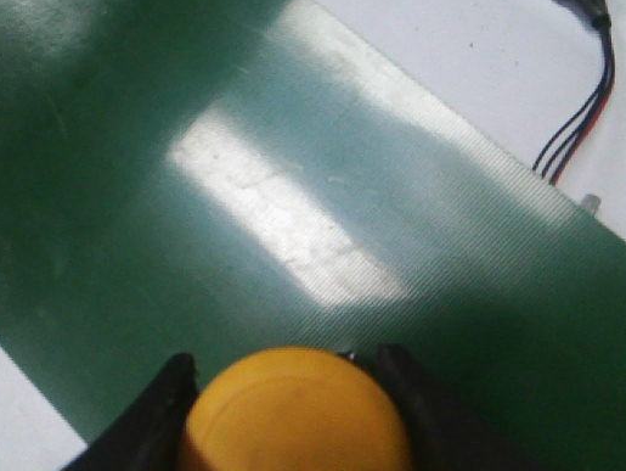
what depth is point (78, 89) at

Point (78, 89) appears at a camera distance of 7.7 inches.

How far apart, point to point, are point (161, 123) and point (78, 89)?

Measured in 3D, the distance from point (161, 123) to point (78, 89) is 1.3 inches.

Can you measure point (587, 390) to point (38, 310)?

Going straight from point (587, 390) to point (38, 310) covers 6.3 inches.

Which is farther away in this picture, point (584, 62) or point (38, 310)?

Seen from the camera, of point (584, 62) and point (38, 310) the further one is point (584, 62).

Could you work out the distance between point (584, 62) and point (507, 295)?

The Euclidean distance from point (584, 62) to point (507, 295) measures 5.1 inches.

